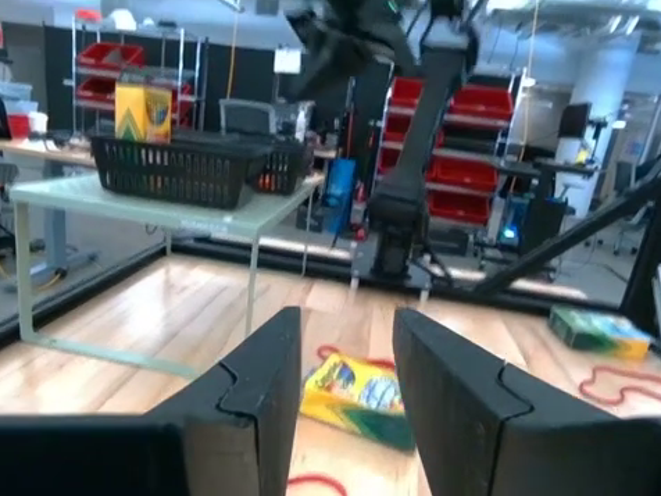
i need the depth for the spot at pixel (304, 122)
Answer in feet. Return JSON. Answer: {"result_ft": 11.7}
Of the spot at pixel (31, 29) and the spot at pixel (14, 111), which lies nearer to the camera? Return JSON. Answer: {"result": "spot at pixel (14, 111)"}
I'm wondering how far the spot at pixel (31, 29) is from the spot at pixel (304, 122). Answer in feet. Return JSON. Answer: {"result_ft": 9.1}
Please tell me the depth of the spot at pixel (89, 409) as seen from the camera. Answer in feet. Return JSON. Answer: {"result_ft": 1.1}
If I drew a straight line from the spot at pixel (89, 409) to the spot at pixel (14, 111), how long would it be, in feet? Return JSON. Answer: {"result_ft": 8.0}
What is the true 3D distance from the spot at pixel (464, 161) to the spot at pixel (188, 40), in feet? Return JSON. Answer: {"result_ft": 8.5}
Where along the depth axis is the spot at pixel (188, 40), counting from the camera, in feet? Return JSON. Answer: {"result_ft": 12.7}
What distance is the spot at pixel (313, 118) from the camera at, in feet? Return JSON. Answer: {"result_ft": 12.2}
